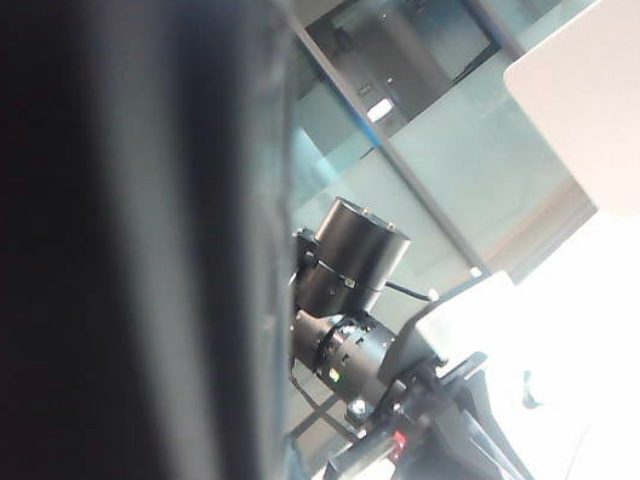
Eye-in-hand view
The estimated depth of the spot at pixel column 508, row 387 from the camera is 76.3 centimeters.
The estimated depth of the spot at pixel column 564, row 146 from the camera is 92.8 centimeters.
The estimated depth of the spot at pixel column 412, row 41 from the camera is 331.8 centimeters.
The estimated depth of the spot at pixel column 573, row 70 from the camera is 79.6 centimeters.
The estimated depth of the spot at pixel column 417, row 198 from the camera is 328.8 centimeters.
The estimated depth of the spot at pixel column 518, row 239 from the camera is 339.3 centimeters.
